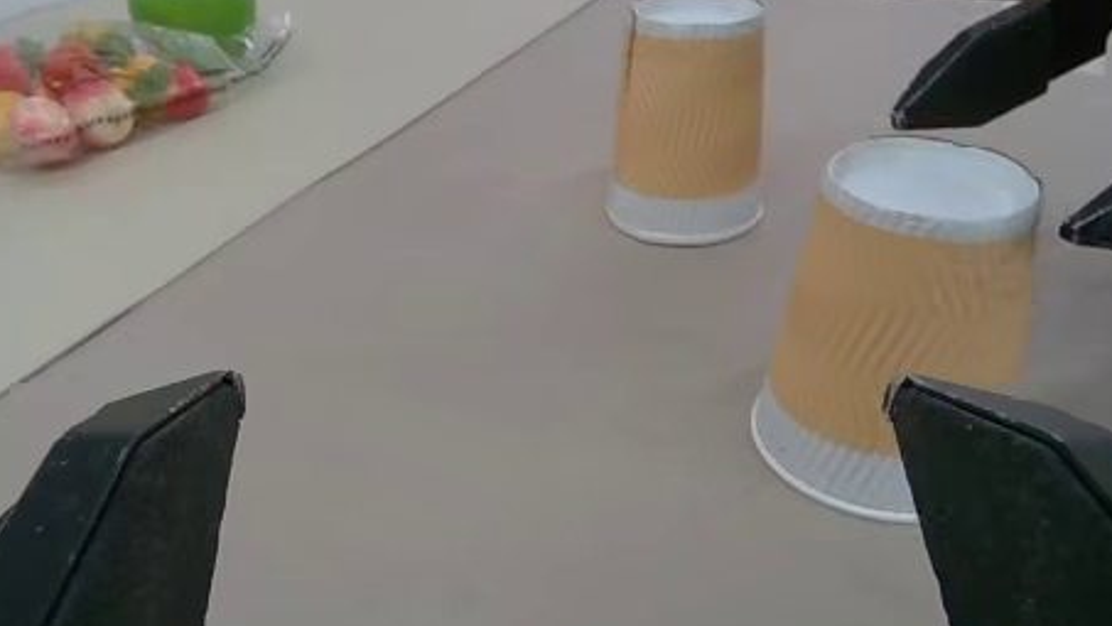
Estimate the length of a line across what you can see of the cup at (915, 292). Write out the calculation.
Actual size ~ 10.0 cm
Opposite edges: (850, 513), (960, 146)
Size in the image = sqrt((960 - 850)**2 + (513 - 146)**2) = 383 px
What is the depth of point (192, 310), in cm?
36.8
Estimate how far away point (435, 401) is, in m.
0.313
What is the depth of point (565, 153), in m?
0.474
